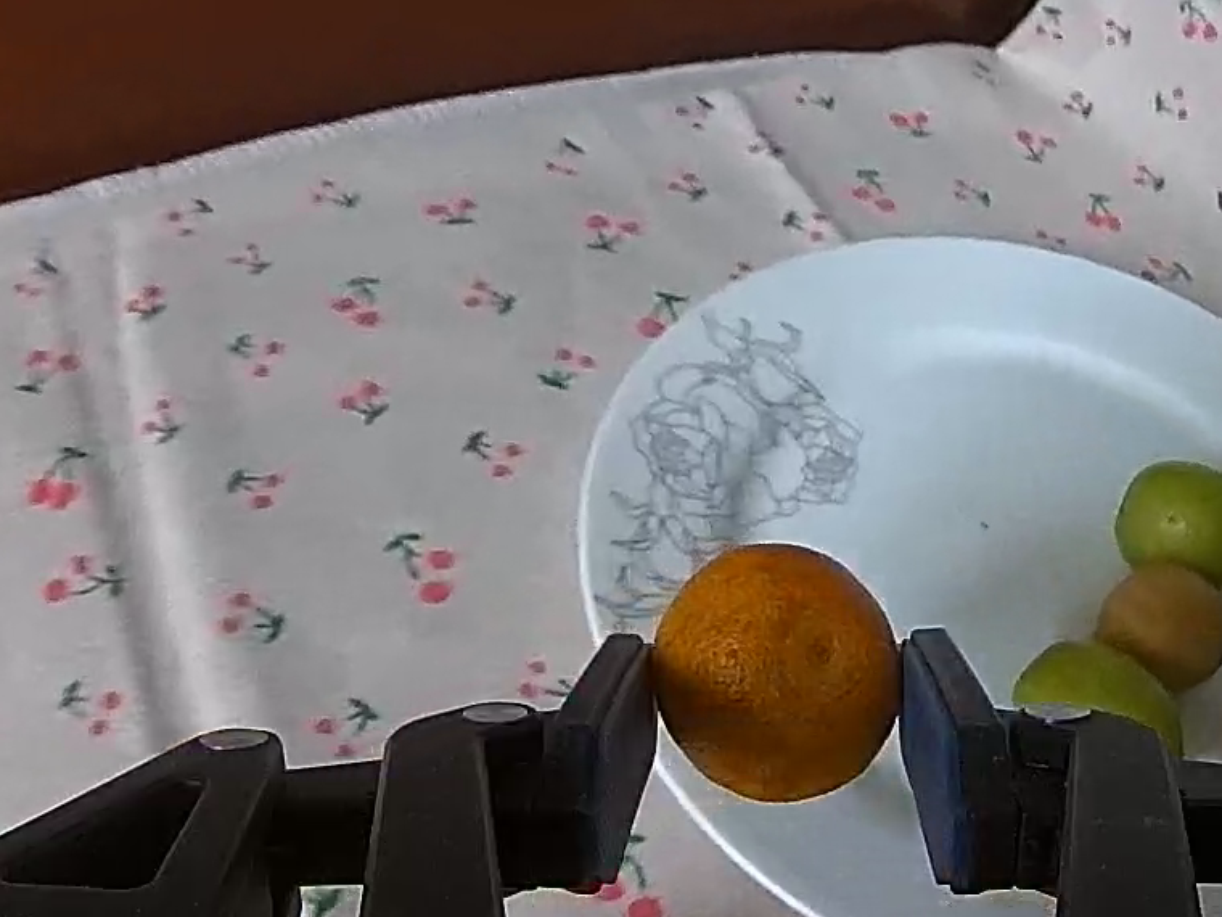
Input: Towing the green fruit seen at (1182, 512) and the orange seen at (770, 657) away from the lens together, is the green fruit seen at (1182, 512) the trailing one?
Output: no
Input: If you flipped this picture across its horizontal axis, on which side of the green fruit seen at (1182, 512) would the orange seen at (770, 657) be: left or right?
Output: left
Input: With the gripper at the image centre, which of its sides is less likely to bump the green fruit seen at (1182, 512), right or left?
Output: left
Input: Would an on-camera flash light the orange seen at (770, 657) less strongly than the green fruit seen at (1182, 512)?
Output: no
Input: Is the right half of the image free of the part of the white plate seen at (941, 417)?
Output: no
